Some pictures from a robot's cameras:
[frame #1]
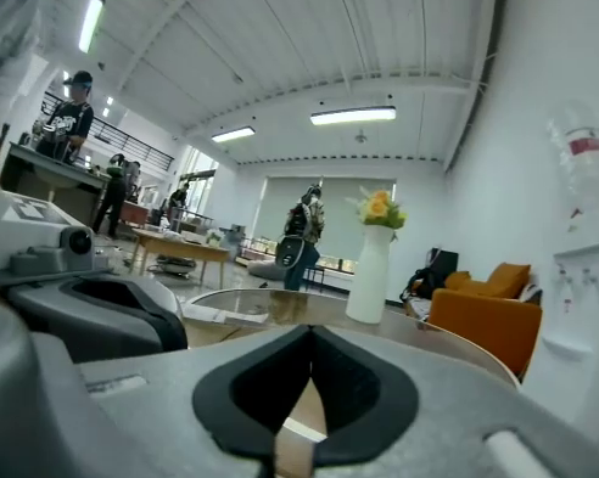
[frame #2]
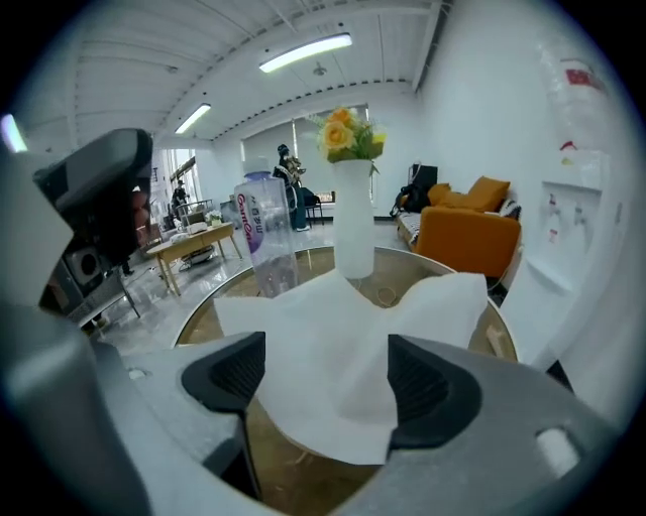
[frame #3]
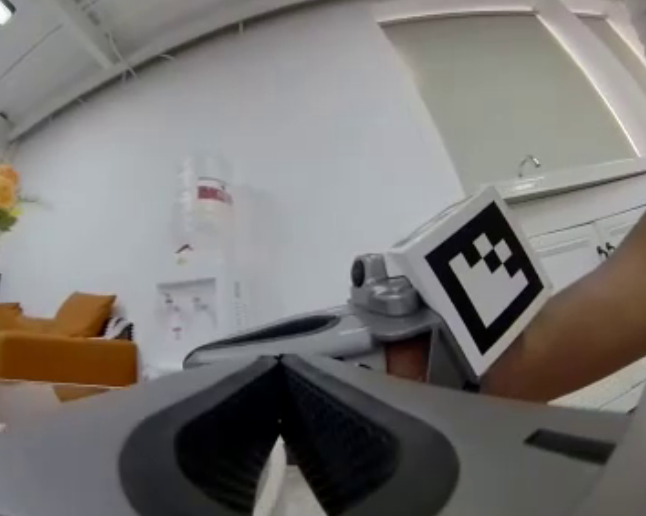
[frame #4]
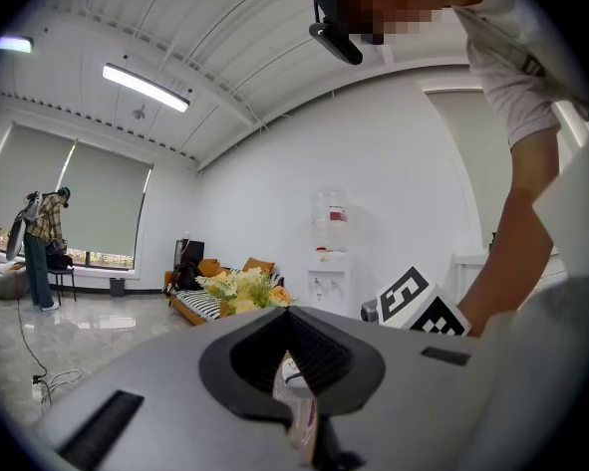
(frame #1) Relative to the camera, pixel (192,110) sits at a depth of 306 centimeters.
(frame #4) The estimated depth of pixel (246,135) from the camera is 229 centimeters.
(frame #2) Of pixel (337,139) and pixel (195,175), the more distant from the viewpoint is pixel (195,175).
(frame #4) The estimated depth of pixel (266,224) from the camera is 172 centimeters.
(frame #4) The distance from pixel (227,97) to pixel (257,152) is 91 centimeters.
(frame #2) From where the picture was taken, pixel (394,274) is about 34 centimeters away.
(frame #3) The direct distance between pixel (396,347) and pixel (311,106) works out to 153 centimeters.
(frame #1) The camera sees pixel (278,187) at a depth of 488 centimeters.
